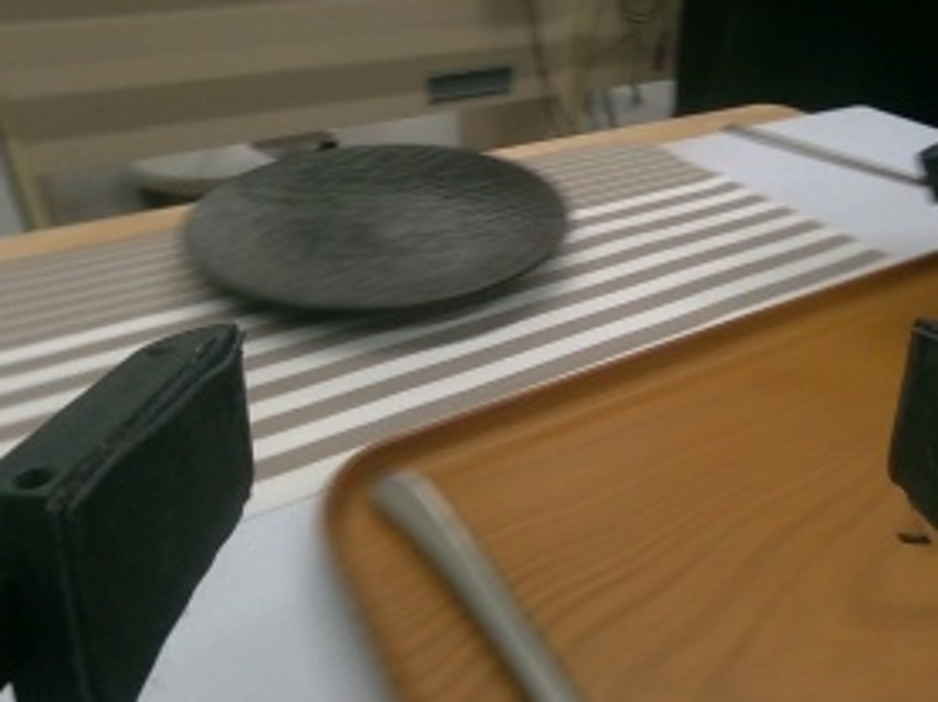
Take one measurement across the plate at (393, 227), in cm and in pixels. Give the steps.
True span ≈ 19.7 cm
Edge pixels: (187, 227), (565, 227)
Span in the image = 565 - 187 = 378 px
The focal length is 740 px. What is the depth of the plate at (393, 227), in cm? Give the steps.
Depth = focal length · true span / span in the image = 740 · 19.7 / 378 = 38.6 cm
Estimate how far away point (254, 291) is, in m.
0.327
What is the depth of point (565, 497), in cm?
24.8
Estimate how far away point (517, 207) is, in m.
0.423
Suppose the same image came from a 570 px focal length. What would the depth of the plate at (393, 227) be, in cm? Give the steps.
Depth = focal length · true span / span in the image = 570 · 19.7 / 378 = 29.7 cm
